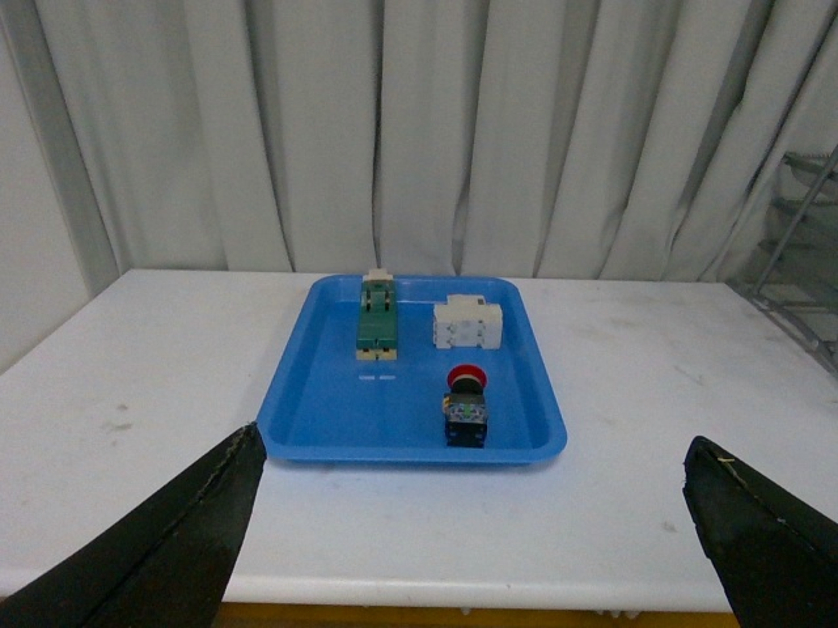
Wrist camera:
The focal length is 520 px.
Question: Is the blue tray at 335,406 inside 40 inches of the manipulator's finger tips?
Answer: Yes

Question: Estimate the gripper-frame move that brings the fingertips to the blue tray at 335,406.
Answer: Left: 3.5 inches, down: 10.2 inches, forward: 12.8 inches

